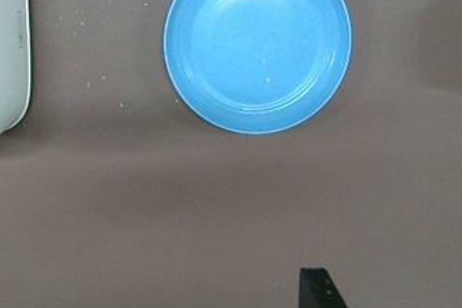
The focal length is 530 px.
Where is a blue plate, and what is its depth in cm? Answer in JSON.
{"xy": [257, 30], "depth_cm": 57.9}
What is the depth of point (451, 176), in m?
0.610
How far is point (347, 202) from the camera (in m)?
0.616
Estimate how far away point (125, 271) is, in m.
0.633
